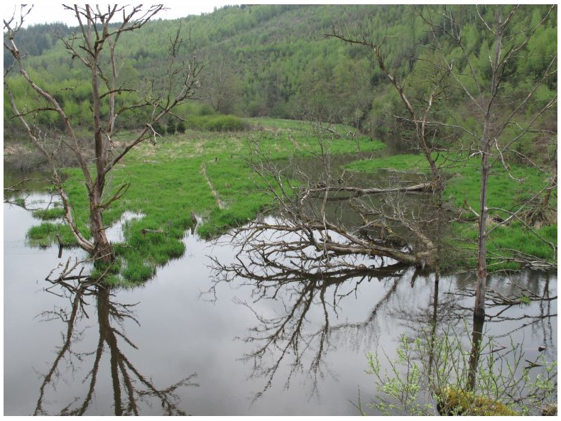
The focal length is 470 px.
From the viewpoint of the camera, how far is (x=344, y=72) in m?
54.3

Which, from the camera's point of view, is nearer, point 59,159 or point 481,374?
point 481,374

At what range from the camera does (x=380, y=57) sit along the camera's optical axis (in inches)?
408

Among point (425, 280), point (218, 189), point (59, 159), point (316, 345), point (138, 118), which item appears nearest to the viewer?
point (316, 345)

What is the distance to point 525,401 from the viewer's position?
6010 mm

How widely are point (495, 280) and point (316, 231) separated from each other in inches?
199

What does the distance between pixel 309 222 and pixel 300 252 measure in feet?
3.77

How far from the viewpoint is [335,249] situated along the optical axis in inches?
425

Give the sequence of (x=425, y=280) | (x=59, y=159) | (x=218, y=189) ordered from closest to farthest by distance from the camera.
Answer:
(x=425, y=280) < (x=218, y=189) < (x=59, y=159)

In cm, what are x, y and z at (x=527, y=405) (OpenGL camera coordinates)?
(297, -234, -566)

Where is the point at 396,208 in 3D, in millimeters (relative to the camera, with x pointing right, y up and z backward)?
(3111, 57, -12586)

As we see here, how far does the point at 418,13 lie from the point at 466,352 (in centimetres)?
556

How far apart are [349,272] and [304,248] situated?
1.58m

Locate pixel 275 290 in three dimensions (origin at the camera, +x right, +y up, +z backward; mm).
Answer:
(-110, -1667, -9759)

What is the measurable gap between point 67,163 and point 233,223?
16383 millimetres

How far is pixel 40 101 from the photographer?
3265 centimetres

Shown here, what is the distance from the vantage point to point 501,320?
813cm

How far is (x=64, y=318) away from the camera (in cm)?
843

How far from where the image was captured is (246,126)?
45.4 meters

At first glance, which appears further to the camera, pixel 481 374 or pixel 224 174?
pixel 224 174

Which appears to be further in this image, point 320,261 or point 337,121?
point 337,121

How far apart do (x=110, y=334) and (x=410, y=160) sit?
68.6 feet

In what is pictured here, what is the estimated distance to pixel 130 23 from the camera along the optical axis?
9.96 m
